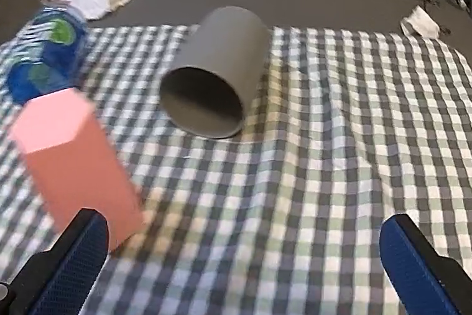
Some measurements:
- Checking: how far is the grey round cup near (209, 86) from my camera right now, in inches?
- Estimated at 13.4in.
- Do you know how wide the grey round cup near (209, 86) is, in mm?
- Close to 65mm.
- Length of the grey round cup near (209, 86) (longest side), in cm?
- About 11.5cm.
